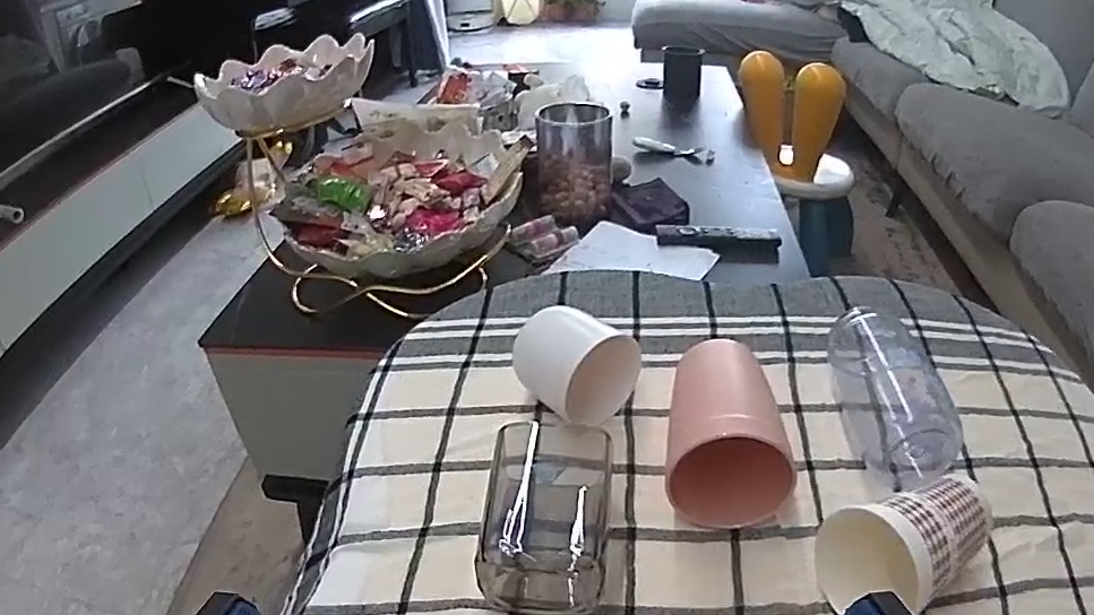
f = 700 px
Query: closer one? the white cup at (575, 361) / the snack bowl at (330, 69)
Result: The white cup.
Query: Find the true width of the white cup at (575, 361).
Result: 8.6 cm.
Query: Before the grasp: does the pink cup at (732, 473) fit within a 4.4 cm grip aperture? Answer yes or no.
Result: No.
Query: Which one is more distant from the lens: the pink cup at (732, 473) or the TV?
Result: The TV.
